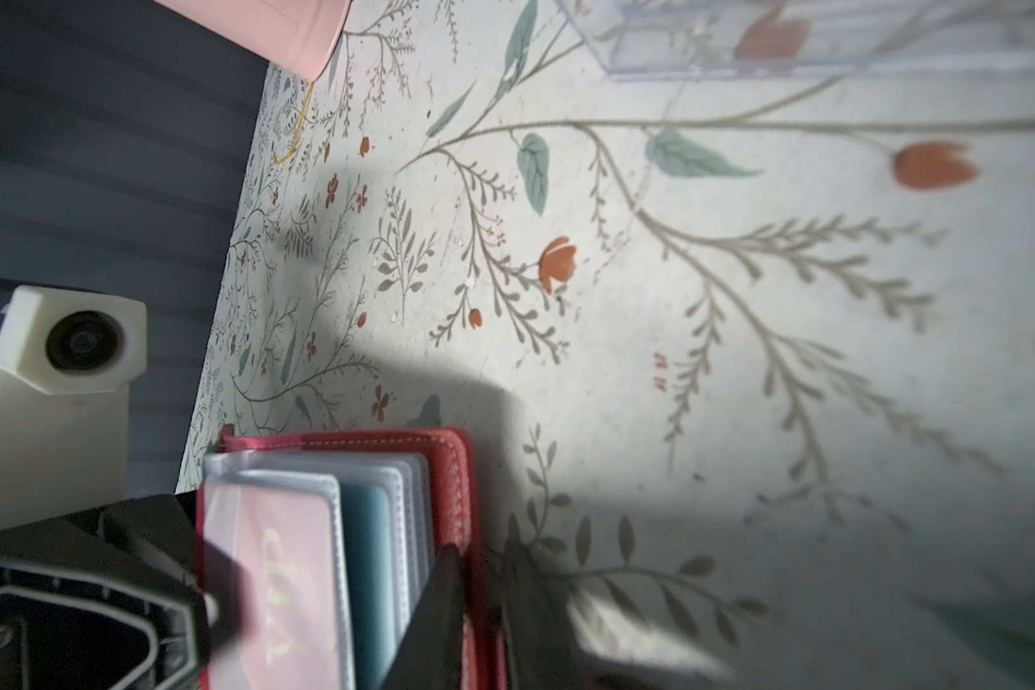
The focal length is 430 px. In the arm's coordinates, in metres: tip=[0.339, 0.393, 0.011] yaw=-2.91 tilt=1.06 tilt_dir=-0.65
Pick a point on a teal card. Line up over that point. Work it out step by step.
Teal card: pixel (368, 581)
Spot straight below the gripper: (492, 571)
Offset right in the image ≈ -0.017 m
Offset up in the image ≈ -0.002 m
Image right, in the arm's axes = (cos(yaw), sin(yaw)) = (cos(-2.91), sin(-2.91)) = (-0.973, -0.230)
Image up, in the arm's axes = (-sin(yaw), cos(yaw)) = (0.230, -0.973)
Move = offset right × image right + offset up × image up = -0.017 × (-0.973, -0.230) + (-0.002) × (0.230, -0.973) = (0.016, 0.006) m
Goal = tip + move = (0.339, 0.393) + (0.016, 0.006) = (0.355, 0.399) m
Length of the move = √(0.016² + 0.006²) = 0.017 m
Lined up before the move (within 0.02 m)? 0.017 < 0.02, so yes
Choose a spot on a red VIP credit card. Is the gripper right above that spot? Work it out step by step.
Red VIP credit card: pixel (284, 601)
Spot straight below the gripper: (492, 571)
Offset right in the image ≈ -0.042 m
Offset up in the image ≈ -0.010 m
Image right, in the arm's axes = (cos(yaw), sin(yaw)) = (cos(-2.91), sin(-2.91)) = (-0.973, -0.230)
Image up, in the arm's axes = (-sin(yaw), cos(yaw)) = (0.230, -0.973)
Move = offset right × image right + offset up × image up = -0.042 × (-0.973, -0.230) + (-0.010) × (0.230, -0.973) = (0.039, 0.019) m
Goal = tip + move = (0.339, 0.393) + (0.039, 0.019) = (0.378, 0.412) m
Length of the move = √(0.039² + 0.019²) = 0.043 m
Lined up (within 0.02 m)? 0.043 ≥ 0.02, so no
